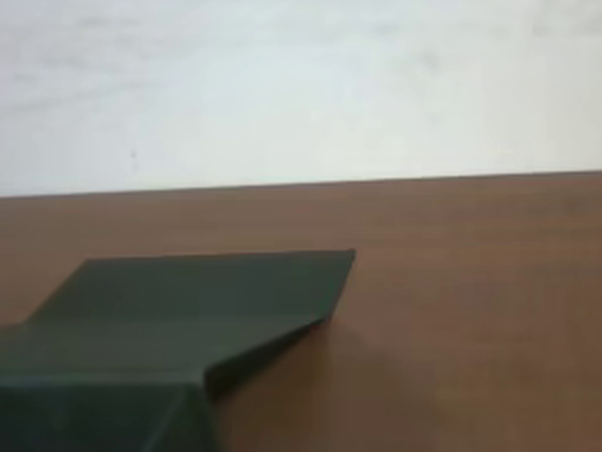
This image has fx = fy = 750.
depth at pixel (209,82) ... 65.8 cm
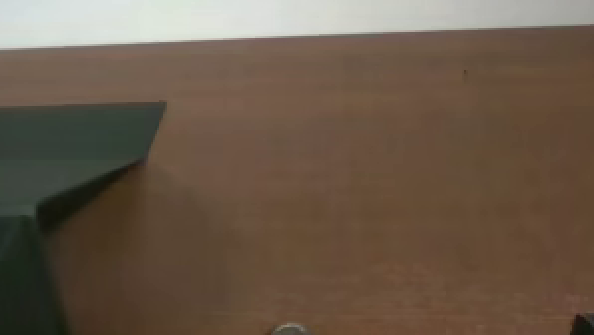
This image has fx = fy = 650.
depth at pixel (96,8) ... 62.2 cm
